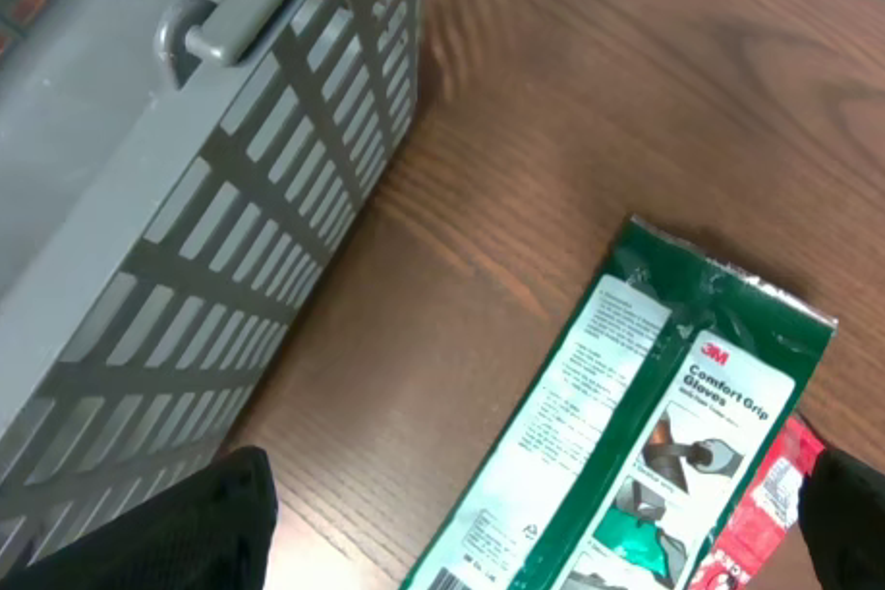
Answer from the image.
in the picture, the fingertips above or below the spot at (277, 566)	Above
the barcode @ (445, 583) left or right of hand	Left
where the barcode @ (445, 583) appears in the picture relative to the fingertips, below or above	Below
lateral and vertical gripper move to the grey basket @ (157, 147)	3.8 in to the left, 1.1 in up
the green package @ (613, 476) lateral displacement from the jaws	1.8 in to the right
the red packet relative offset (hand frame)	5.2 in to the right, 8.5 in down, 7.4 in forward
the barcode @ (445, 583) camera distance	14.0 in
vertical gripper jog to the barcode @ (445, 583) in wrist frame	9.8 in down
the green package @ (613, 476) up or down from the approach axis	Down
